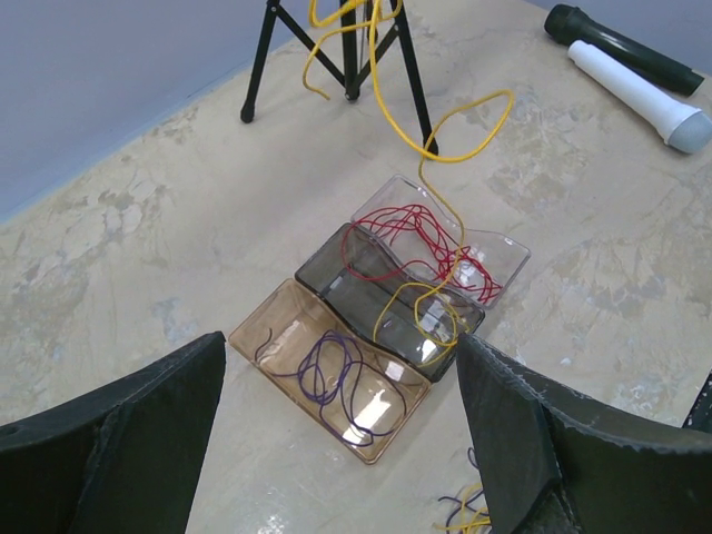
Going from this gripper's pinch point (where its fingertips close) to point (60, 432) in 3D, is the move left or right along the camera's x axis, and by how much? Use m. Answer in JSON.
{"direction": "left", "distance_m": 0.041}

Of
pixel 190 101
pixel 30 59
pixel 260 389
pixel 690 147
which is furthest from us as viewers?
pixel 190 101

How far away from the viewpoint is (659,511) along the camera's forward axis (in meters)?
0.054

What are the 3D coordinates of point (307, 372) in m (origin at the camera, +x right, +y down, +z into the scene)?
(-0.054, 0.098, 0.420)

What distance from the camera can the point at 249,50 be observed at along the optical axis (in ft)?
2.235

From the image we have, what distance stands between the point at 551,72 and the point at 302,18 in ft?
1.341

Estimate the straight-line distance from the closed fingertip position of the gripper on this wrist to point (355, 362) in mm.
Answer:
280

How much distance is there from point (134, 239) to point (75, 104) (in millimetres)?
202

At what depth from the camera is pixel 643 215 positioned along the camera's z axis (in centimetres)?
50.3

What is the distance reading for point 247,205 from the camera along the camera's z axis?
1.729 feet

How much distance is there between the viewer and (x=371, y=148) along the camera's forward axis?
569 mm

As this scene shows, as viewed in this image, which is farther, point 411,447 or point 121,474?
point 411,447

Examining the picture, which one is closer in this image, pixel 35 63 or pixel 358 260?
pixel 358 260

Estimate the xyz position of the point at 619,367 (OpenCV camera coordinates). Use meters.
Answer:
(0.247, 0.094, 0.415)

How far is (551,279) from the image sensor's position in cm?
46.4

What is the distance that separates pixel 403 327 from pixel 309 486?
0.165 m

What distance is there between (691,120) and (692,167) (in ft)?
0.188

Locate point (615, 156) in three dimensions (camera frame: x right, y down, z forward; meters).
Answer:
(0.323, -0.146, 0.549)

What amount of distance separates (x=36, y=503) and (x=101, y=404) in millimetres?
25

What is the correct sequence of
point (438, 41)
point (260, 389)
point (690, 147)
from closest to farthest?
1. point (260, 389)
2. point (690, 147)
3. point (438, 41)

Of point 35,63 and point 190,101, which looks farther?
point 190,101

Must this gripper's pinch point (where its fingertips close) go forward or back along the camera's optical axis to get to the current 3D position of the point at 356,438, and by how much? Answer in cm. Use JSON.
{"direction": "forward", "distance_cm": 24.1}

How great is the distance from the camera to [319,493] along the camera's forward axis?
36.9 cm

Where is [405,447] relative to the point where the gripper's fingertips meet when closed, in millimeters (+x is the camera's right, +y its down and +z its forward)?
(46, 133, 237)

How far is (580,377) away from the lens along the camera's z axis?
411 mm

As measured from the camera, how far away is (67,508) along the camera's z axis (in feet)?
0.220

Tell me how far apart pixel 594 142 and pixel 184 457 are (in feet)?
2.002
